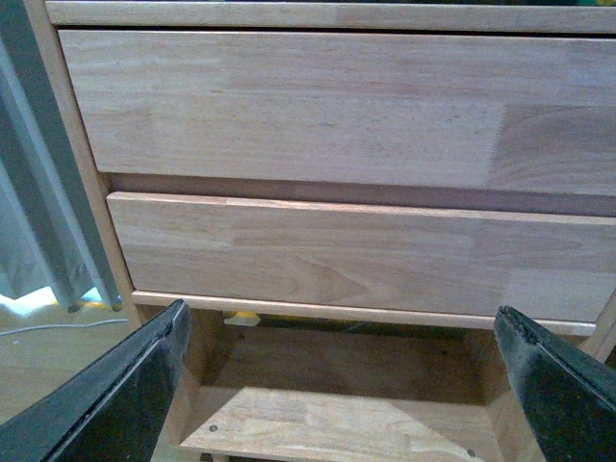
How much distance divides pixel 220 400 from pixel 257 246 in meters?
0.405

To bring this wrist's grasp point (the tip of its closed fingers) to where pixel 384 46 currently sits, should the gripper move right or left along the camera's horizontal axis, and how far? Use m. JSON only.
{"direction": "right", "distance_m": 0.052}

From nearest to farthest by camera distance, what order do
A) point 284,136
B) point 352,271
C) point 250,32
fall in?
point 250,32
point 284,136
point 352,271

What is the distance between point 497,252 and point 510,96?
158 millimetres

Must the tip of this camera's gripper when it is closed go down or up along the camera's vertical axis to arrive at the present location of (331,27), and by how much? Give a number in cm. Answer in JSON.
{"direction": "up", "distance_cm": 18.6}

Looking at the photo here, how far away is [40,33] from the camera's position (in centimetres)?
32.3

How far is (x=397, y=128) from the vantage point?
339 millimetres

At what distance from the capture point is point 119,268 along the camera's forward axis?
1.491 feet

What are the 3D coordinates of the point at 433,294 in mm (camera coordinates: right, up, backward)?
(142, -65, -433)

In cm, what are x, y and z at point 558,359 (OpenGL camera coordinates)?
(5.2, -2.6, -7.9)

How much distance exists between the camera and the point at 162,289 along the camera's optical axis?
46.8 centimetres

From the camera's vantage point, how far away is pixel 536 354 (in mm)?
85

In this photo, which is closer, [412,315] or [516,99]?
[516,99]

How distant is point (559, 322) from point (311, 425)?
417 mm

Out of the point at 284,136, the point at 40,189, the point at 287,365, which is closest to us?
the point at 284,136

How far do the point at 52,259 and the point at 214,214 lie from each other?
2.691 ft

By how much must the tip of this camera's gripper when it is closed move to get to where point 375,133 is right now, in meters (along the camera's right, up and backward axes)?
(0.052, 0.113, -0.241)

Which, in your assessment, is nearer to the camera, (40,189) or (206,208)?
(206,208)

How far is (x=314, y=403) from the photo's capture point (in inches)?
26.95

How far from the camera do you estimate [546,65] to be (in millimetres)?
301

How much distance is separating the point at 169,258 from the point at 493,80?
0.368 meters

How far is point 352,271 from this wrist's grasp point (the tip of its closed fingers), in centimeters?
32.7

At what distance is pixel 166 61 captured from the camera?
1.066ft

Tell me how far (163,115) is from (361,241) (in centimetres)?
22.8

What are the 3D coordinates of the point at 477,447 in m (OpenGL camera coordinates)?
(0.276, -0.341, -0.616)

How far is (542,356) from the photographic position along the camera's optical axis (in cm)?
8.4

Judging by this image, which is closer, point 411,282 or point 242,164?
point 242,164
